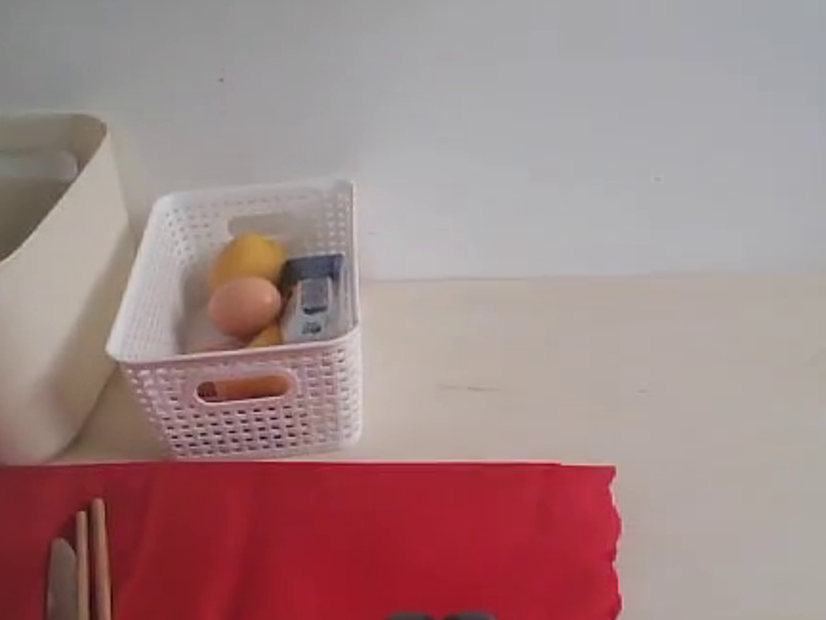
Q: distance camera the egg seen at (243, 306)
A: ~645 mm.
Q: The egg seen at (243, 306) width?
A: ~51 mm.
